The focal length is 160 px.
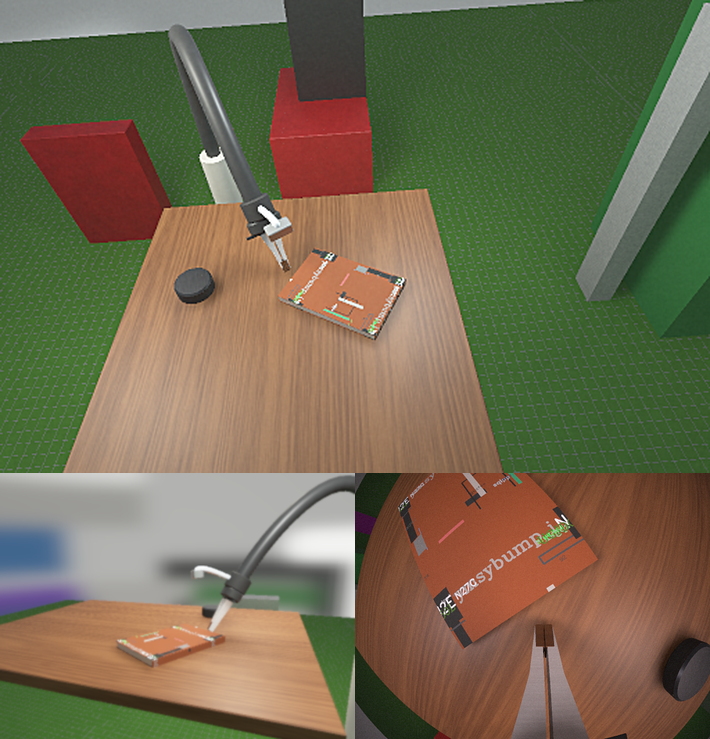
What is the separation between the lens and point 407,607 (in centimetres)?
18.2

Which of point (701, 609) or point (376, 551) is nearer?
point (701, 609)

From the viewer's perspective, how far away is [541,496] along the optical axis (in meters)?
0.135

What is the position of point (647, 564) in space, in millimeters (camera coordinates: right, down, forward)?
(130, -47, 146)

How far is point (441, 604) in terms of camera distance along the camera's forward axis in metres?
0.155

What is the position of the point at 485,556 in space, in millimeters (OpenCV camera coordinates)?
(-46, -47, 146)

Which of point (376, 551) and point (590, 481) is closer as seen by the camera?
point (590, 481)

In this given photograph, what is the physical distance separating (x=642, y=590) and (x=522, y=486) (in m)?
0.171

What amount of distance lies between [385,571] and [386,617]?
0.250ft

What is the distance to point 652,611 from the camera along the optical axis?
5.92 inches

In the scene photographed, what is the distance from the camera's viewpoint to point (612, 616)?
0.156 m

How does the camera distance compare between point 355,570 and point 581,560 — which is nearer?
point 581,560

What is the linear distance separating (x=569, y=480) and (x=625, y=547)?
102 millimetres

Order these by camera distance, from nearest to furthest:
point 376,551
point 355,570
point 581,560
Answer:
1. point 581,560
2. point 376,551
3. point 355,570

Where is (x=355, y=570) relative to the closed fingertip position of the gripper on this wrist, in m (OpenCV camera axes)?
(-1.426, -0.306, 0.551)

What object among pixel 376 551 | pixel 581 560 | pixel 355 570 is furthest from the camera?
pixel 355 570

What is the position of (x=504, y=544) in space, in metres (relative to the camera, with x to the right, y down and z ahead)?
(-0.026, -0.058, 0.143)

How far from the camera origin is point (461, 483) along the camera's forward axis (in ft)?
0.465

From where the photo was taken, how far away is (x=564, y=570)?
0.140 metres

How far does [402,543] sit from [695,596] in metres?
0.427

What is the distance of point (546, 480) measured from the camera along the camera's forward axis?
0.149 metres

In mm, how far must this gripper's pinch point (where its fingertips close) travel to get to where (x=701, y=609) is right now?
232

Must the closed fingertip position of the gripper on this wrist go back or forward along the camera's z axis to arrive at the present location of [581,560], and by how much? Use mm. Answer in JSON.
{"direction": "back", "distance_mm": 20}

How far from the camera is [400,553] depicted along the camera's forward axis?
6.97 inches

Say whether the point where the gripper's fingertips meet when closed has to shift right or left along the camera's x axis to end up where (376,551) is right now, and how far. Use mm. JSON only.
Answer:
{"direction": "left", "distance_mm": 293}

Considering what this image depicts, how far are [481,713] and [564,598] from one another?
191 mm

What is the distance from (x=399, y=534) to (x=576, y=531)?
256 millimetres
